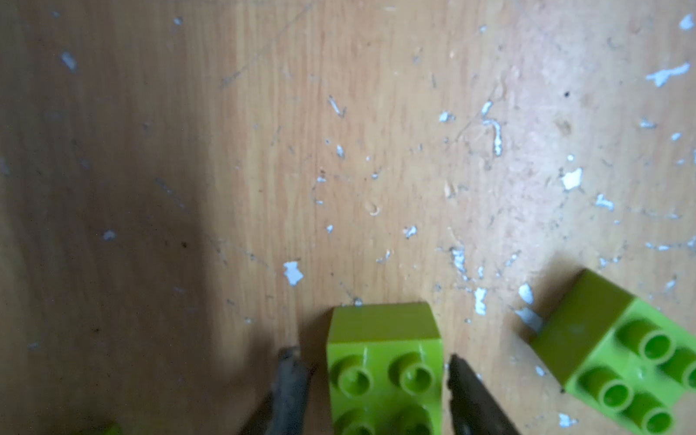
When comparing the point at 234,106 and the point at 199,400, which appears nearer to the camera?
the point at 234,106

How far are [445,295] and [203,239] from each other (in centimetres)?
7.9

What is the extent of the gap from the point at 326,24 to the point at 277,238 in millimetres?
60

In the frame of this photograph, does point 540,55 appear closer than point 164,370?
Yes

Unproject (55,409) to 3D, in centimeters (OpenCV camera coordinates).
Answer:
(-9.9, 6.1, 11.1)

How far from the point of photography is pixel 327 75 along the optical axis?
83 mm

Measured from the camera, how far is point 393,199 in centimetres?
8.9

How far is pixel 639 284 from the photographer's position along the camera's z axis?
91mm

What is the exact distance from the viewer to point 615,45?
76mm

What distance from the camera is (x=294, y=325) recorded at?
3.93 inches

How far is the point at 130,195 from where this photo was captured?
94 millimetres

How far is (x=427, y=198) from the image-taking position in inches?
3.49

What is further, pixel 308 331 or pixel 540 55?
pixel 308 331

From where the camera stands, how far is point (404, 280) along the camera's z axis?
0.095 meters

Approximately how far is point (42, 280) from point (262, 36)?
9.9 cm

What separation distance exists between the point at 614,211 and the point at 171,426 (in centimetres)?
16.3

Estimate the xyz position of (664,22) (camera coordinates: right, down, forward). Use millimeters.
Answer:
(90, -52, 74)

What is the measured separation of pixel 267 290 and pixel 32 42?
90 millimetres

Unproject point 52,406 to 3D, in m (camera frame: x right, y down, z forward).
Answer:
(-0.100, 0.060, 0.111)

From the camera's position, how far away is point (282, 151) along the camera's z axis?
0.088m

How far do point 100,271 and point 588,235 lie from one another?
15.5cm
